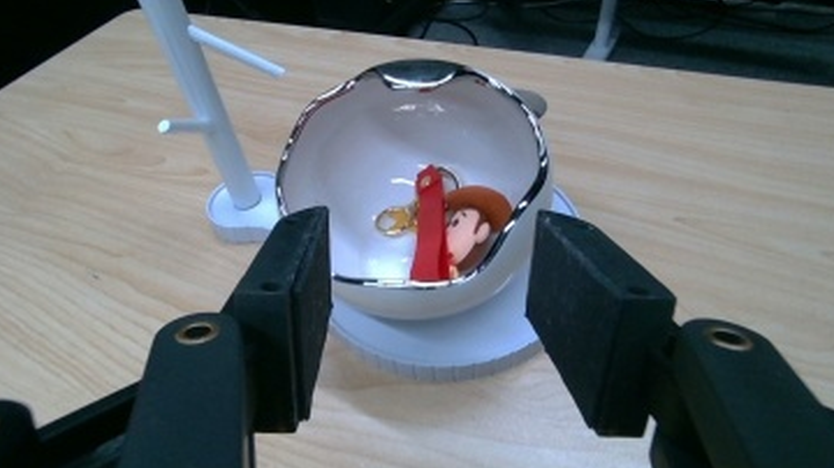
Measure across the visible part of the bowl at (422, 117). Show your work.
Real span ≈ 13.0 cm
Opposite edges: (353, 79), (493, 292)
Span in pixels = √((493 - 353)² + (292 - 79)²) = 255 px
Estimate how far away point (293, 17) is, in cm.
159.2
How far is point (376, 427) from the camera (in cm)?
24.7
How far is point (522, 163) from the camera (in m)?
0.252
